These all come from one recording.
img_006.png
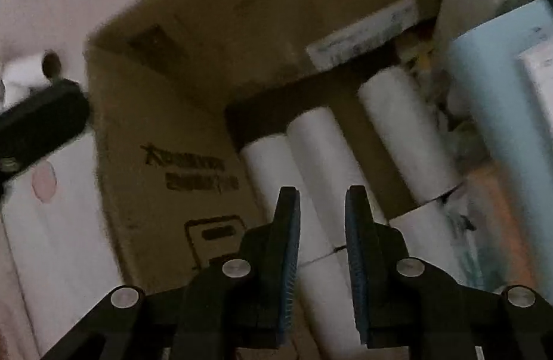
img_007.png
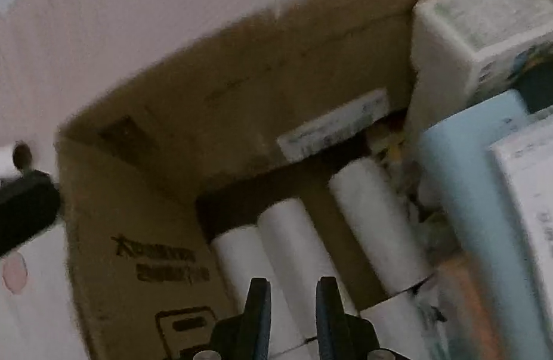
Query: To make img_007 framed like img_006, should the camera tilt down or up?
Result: Down.
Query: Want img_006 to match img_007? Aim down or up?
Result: Up.
